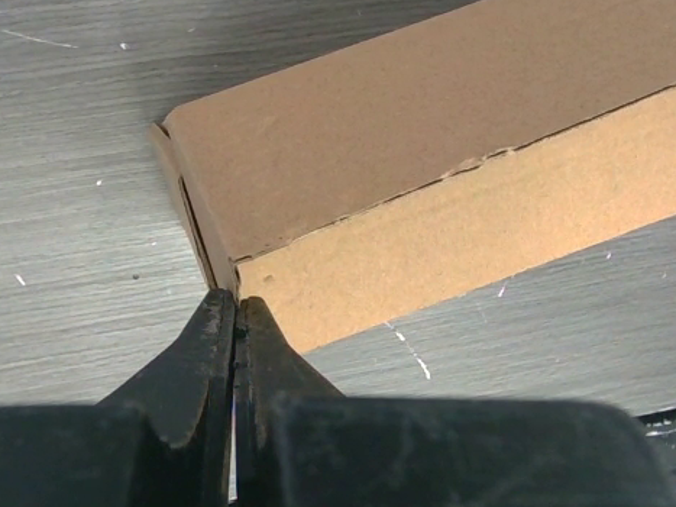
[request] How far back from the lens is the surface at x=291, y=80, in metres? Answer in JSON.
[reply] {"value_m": 0.172}
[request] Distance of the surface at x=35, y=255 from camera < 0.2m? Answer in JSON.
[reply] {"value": false}
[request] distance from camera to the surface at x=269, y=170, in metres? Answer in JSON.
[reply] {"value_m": 0.158}
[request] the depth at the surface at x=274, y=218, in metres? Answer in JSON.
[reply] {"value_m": 0.151}
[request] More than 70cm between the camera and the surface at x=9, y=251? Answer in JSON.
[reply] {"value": false}
